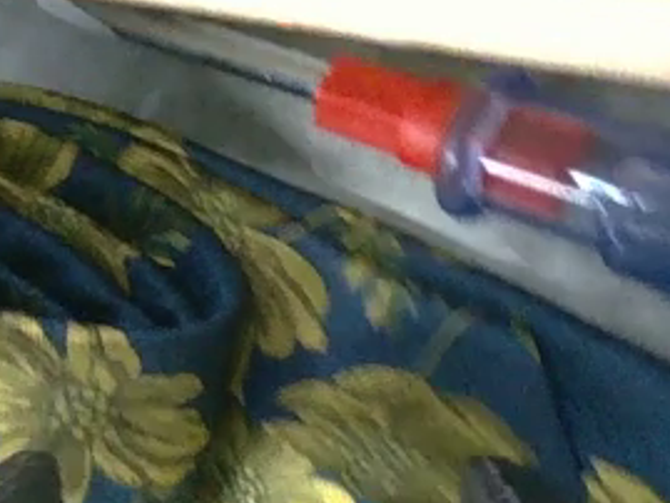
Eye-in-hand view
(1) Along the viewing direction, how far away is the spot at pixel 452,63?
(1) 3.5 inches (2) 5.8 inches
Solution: (2)
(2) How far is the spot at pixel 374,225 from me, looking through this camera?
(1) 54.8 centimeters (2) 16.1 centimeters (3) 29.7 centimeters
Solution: (2)
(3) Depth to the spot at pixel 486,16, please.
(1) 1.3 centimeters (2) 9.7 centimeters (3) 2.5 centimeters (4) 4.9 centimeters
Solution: (2)
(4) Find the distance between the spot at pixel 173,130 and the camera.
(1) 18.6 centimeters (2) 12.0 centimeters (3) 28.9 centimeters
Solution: (1)
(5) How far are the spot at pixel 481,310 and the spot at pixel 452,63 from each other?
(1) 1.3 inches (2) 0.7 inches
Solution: (1)
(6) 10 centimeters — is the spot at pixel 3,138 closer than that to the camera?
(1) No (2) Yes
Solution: (1)
